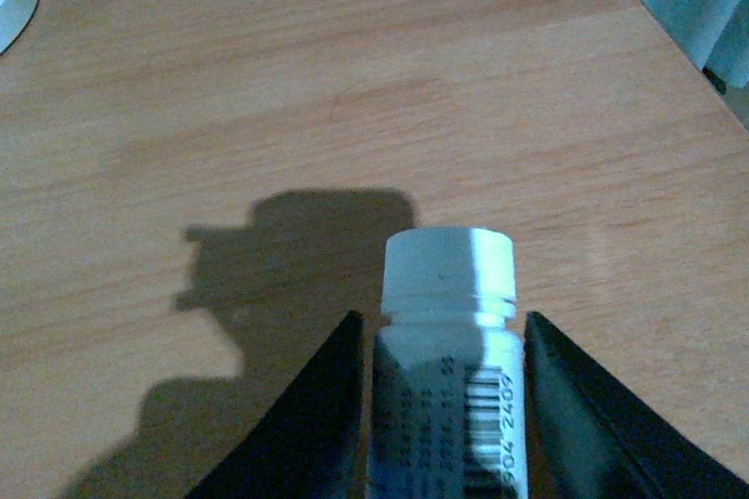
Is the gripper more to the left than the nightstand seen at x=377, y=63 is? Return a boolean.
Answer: false
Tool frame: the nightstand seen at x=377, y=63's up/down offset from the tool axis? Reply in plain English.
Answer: The gripper's vertical error to the nightstand seen at x=377, y=63, expressed in its own frame, is 0.030 meters up.
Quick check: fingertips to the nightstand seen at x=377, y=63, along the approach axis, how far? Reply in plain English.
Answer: Looking down the gripper's axis, the fingertips are behind the nightstand seen at x=377, y=63 by 0.101 meters.
